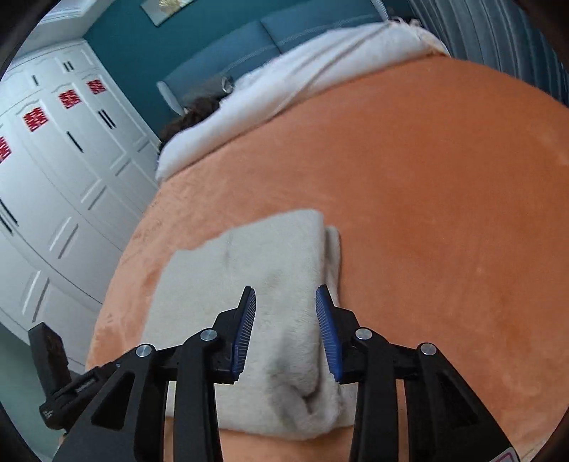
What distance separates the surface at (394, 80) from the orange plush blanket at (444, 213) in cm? 71.3 cm
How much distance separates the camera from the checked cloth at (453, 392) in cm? There isn't a checked cloth in this view.
